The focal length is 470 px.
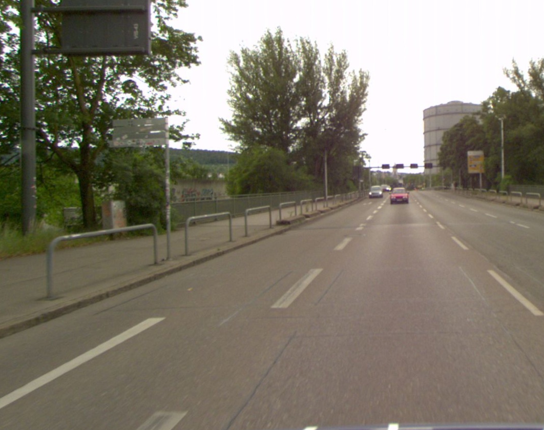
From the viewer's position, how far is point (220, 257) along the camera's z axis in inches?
503

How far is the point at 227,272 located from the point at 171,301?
258cm

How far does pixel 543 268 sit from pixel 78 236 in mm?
15915

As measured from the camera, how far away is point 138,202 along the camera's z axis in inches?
682

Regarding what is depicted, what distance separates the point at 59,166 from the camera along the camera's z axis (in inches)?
883

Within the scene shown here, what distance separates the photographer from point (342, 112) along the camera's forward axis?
53.1 meters

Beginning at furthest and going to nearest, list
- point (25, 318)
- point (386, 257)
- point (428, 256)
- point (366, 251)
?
point (366, 251) → point (386, 257) → point (428, 256) → point (25, 318)

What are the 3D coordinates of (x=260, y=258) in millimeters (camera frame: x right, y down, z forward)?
(-135, 1102, 12498)

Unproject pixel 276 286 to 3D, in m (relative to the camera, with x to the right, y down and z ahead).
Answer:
(0.19, 1.27, 8.70)

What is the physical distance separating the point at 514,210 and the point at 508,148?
31817mm

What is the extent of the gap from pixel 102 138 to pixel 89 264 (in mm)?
9763

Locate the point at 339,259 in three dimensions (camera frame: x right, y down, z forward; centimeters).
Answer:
(172, 107, 1121)

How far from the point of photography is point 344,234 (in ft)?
56.9

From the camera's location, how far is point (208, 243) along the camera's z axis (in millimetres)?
15708

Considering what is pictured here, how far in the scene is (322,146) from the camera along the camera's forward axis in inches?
2129

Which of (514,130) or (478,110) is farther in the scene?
(478,110)

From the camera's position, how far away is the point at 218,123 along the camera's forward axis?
6197 centimetres

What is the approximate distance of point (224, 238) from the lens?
17.2m

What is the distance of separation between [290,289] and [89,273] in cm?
481

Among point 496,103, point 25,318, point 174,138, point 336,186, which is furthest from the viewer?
point 336,186

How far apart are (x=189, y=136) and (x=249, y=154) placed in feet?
97.0

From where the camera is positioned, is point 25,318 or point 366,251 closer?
point 25,318
